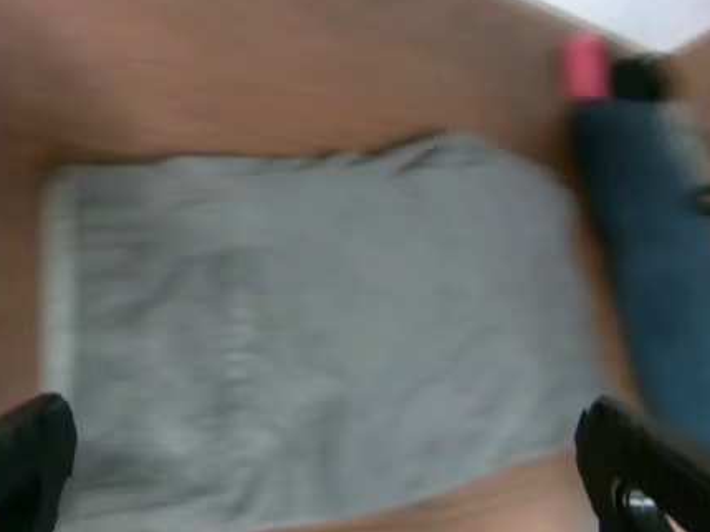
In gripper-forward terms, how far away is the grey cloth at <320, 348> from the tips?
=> roughly 0.26 metres
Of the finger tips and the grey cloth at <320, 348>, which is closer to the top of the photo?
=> the grey cloth at <320, 348>
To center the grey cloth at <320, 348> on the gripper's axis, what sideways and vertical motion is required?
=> left: 0.01 metres and down: 0.19 metres
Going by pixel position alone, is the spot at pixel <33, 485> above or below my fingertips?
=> below
